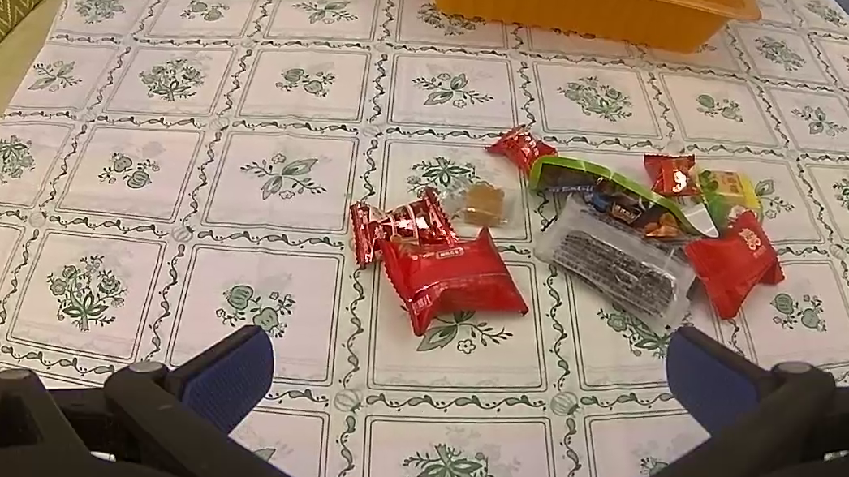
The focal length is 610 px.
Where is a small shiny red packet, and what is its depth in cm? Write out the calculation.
Pixel: (444, 277)
Edges: (396, 289), (504, 265)
Apparent size = √((504 - 396)² + (289 - 265)²) = 111 px
Real size ≈ 5.3 cm
Distance from the camera = focal length · real size / apparent size = 610 · 5.3 / 111 = 29.1 cm
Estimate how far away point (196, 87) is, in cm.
38.1
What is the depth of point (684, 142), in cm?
39.4
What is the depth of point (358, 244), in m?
0.308
